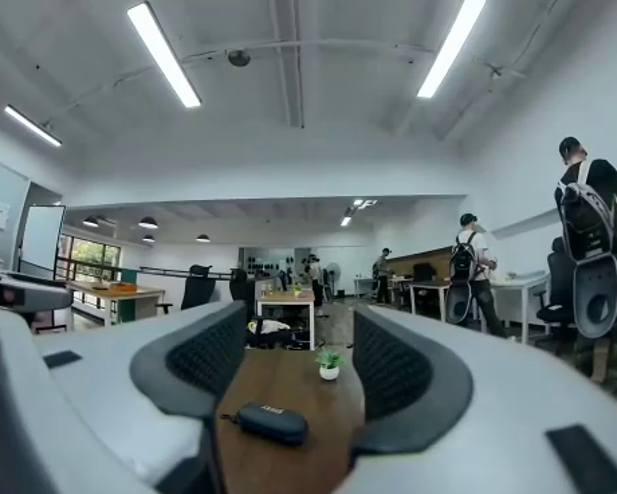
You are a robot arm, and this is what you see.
- true distance point (479, 200) to point (160, 202): 17 feet
- true distance point (276, 223) to point (177, 295): 11 feet
- true distance point (425, 114) to point (319, 340): 13 feet
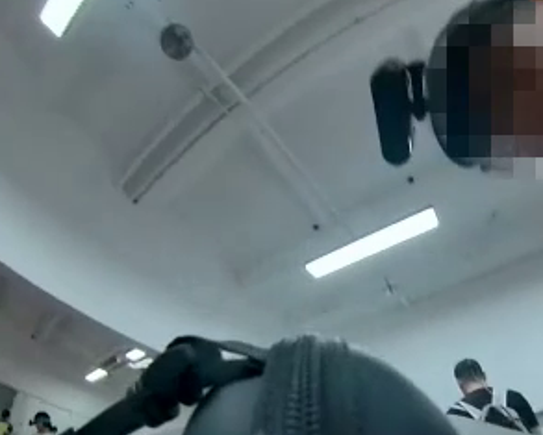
- true distance point (167, 252) to point (449, 393): 11 feet
- true distance point (310, 60) to point (532, 217): 9 feet
- true distance point (151, 184) to point (501, 250): 12 feet
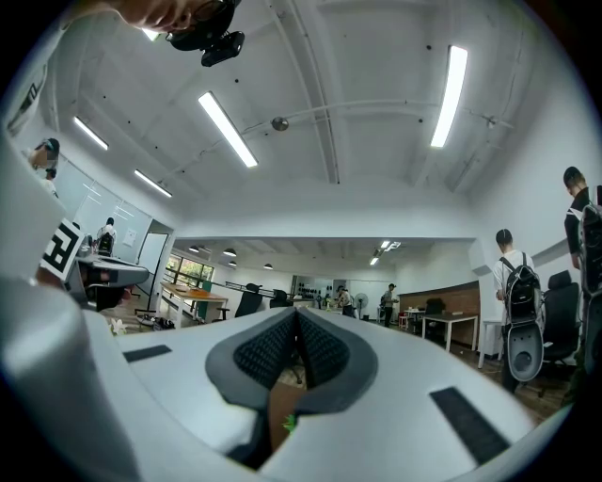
- true distance point (172, 218) to point (336, 195): 18 feet
- true distance point (384, 223) to point (305, 124): 7 feet
- true distance point (204, 287) to point (276, 304): 7 feet
